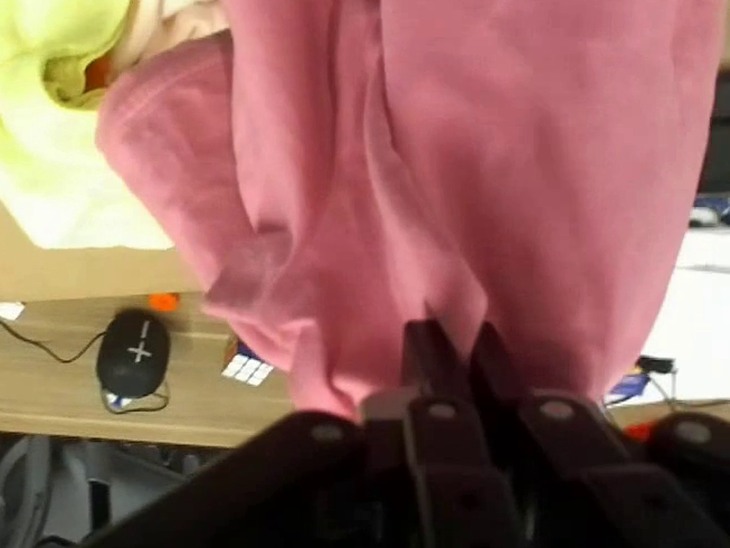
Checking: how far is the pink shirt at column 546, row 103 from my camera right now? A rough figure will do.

About 15 cm

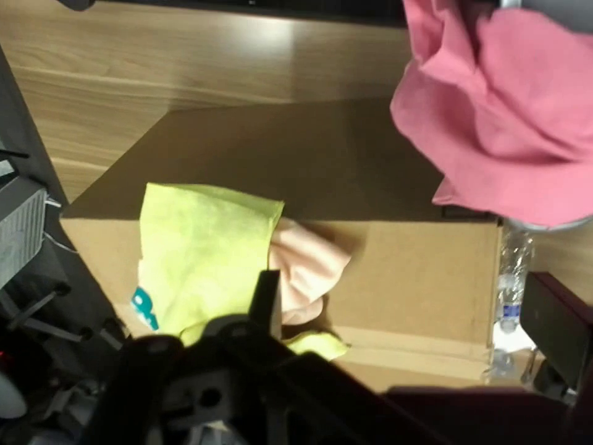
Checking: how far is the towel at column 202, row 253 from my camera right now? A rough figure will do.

About 42 cm

